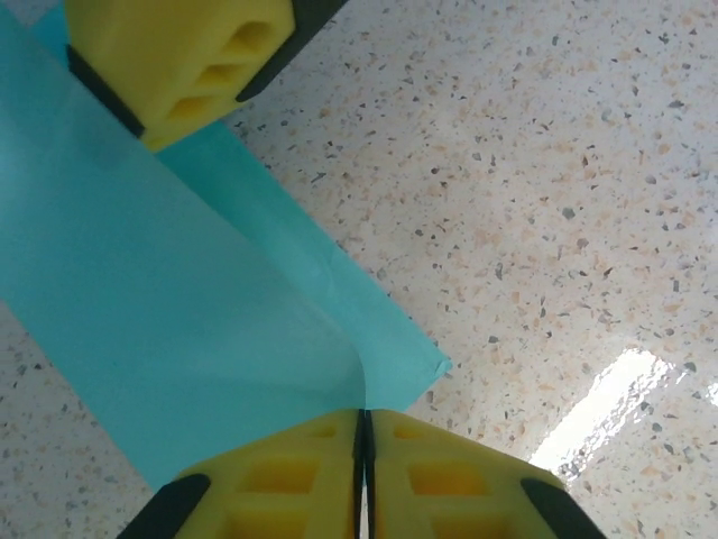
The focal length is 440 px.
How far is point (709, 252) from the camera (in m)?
0.133
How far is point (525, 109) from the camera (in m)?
0.143
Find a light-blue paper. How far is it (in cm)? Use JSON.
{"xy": [203, 317], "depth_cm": 13.9}
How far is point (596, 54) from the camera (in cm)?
14.3
